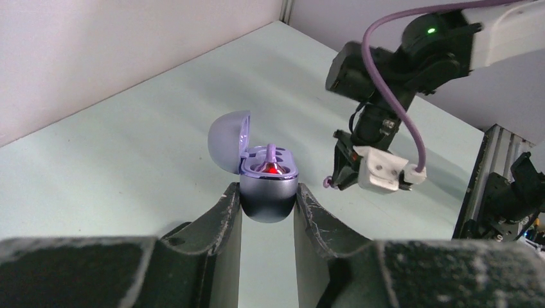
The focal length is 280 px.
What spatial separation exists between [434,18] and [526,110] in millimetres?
598

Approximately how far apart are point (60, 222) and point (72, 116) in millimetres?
227

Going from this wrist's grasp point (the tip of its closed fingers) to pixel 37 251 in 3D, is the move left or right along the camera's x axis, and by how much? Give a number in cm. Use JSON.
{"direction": "left", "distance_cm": 2.7}

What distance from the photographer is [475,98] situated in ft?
2.48

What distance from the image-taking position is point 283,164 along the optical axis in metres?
0.13

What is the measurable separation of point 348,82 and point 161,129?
37.3cm

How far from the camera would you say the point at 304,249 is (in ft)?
0.28

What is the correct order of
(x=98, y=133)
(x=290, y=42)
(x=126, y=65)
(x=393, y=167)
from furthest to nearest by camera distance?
1. (x=290, y=42)
2. (x=126, y=65)
3. (x=98, y=133)
4. (x=393, y=167)

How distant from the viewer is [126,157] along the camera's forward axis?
49.7 centimetres

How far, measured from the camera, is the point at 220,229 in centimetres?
8.5

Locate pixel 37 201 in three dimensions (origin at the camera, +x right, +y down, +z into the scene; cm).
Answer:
(-36.5, 7.3, 42.1)

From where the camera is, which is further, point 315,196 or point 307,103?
point 307,103

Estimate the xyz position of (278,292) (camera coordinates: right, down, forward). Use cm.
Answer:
(0.6, 20.2, 40.2)

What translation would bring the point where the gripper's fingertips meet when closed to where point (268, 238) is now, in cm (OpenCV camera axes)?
(-0.8, 11.8, 30.1)

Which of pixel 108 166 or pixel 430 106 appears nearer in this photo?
pixel 108 166

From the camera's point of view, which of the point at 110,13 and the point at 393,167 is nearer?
the point at 393,167

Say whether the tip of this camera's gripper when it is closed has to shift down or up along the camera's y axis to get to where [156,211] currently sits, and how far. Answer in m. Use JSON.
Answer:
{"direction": "down", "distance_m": 0.073}

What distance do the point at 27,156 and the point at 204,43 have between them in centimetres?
46.0

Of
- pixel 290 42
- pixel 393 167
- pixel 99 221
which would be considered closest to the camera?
pixel 393 167

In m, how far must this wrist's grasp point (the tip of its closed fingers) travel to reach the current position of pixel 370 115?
0.29

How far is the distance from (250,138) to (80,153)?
31.0 centimetres

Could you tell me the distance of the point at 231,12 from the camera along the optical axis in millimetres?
742

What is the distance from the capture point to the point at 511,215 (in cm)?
52.6

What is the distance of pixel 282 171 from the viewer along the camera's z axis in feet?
0.41

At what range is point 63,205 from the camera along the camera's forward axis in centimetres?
42.4

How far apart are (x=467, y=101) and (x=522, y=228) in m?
0.38

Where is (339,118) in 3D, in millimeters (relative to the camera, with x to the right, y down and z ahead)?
(157, -86, 666)
